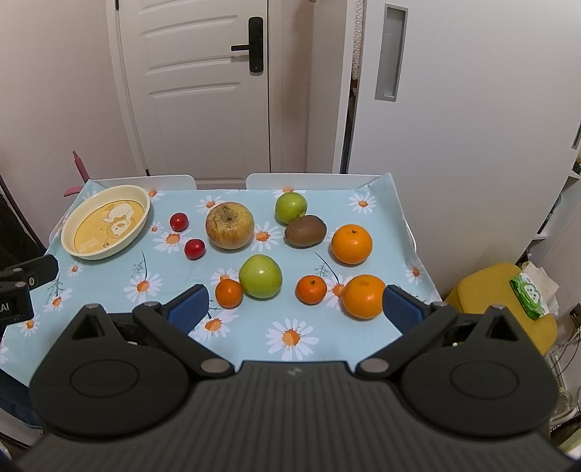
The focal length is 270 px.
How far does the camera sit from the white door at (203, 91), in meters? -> It's 1.195m away.
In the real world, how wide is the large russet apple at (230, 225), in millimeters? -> I'd put it at 74mm.
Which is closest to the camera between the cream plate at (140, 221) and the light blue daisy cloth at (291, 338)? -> The light blue daisy cloth is nearer.
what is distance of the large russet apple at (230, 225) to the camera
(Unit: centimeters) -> The large russet apple at (230, 225) sits about 38.4cm away.
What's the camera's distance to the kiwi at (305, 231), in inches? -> 16.3in from the camera.
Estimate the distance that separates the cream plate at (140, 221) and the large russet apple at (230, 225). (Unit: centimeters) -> They're about 17.4cm apart.
